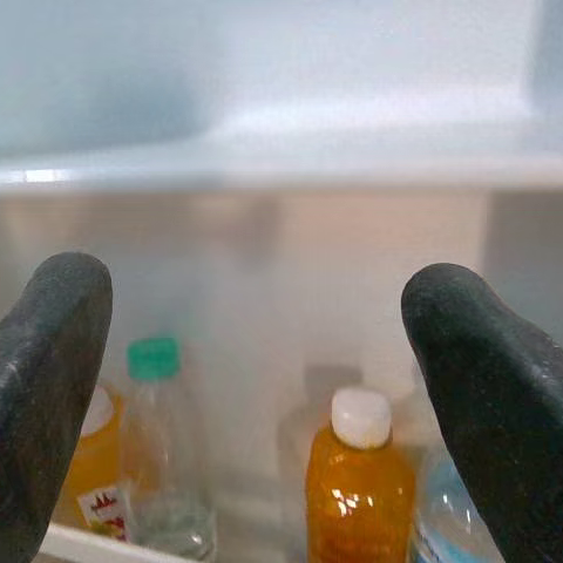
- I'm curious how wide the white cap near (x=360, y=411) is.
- 0.027 m.
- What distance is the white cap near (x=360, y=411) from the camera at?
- 0.220 m.
